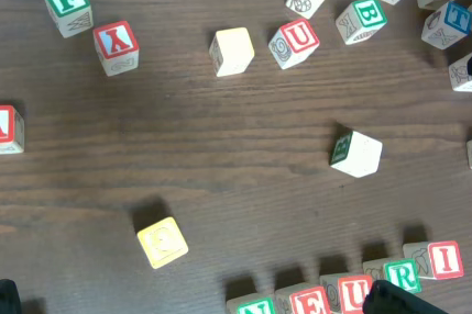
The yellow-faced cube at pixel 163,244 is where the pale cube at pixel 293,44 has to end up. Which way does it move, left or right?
Left.
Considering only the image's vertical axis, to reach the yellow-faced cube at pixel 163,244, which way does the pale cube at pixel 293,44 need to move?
Down.
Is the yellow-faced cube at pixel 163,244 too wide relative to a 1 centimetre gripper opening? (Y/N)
Y.
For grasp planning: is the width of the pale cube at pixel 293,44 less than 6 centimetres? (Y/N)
Y.
